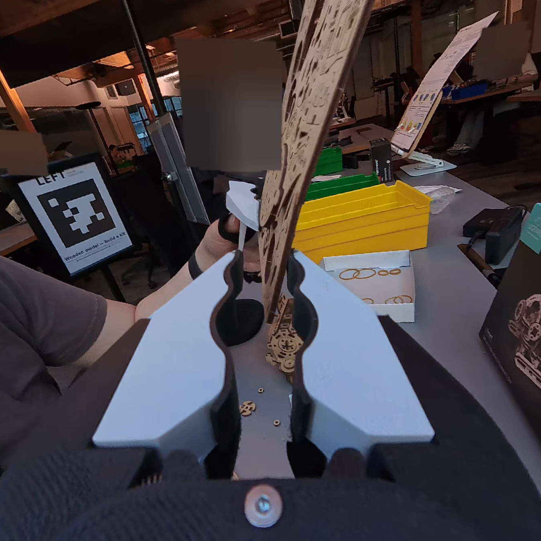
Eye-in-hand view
the yellow bin at [364, 219] distance to camera ... 65 centimetres
more remote of the partly built wooden model at [284, 345] and the sheet at [322, 60] ... The partly built wooden model
depth of the spot at [427, 187] ... 100 centimetres
shallower of the spot at [53, 427] and the spot at [538, 477] ... The spot at [53, 427]
farther from viewpoint the spot at [314, 458] vs the spot at [316, 2] ... The spot at [314, 458]
the spot at [446, 98] range from camera ... 390 centimetres
distance camera to the spot at [230, 2] ... 448 centimetres
the sheet at [322, 60] distance from the partly built wooden model at [284, 345] ... 34 centimetres
